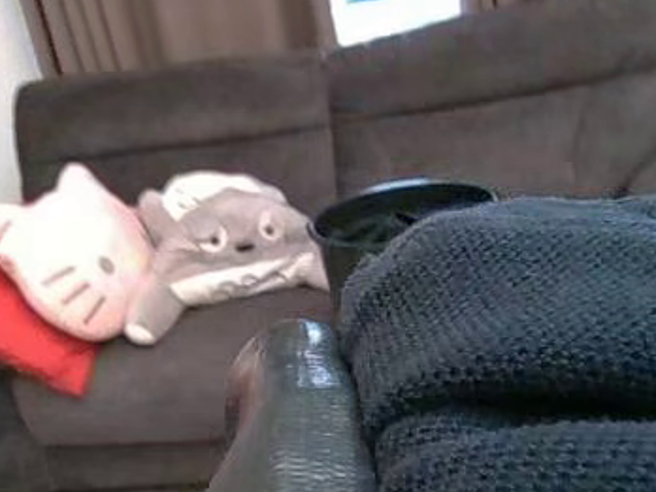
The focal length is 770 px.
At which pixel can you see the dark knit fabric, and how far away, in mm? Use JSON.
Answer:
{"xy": [641, 402], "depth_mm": 62}

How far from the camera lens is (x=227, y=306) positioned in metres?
1.462

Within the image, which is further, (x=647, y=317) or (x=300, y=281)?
(x=300, y=281)

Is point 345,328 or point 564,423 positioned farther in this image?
point 345,328

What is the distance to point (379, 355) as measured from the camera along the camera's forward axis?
0.072 m

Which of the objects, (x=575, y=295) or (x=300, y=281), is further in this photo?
(x=300, y=281)

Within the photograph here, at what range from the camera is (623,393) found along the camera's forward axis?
62 millimetres

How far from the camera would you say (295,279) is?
148.0 cm

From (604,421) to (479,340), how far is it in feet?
0.039

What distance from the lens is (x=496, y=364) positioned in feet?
0.206

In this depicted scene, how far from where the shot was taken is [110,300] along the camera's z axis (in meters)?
1.397

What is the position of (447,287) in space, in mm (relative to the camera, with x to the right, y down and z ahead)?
(11, 4, 71)

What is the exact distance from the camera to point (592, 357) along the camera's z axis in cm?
6.2

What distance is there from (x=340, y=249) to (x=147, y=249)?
61.7cm

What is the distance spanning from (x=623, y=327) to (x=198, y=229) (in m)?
1.414

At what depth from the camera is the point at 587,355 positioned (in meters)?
0.062

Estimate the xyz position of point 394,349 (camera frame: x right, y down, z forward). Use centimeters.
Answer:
(0.6, 1.0, 7.0)
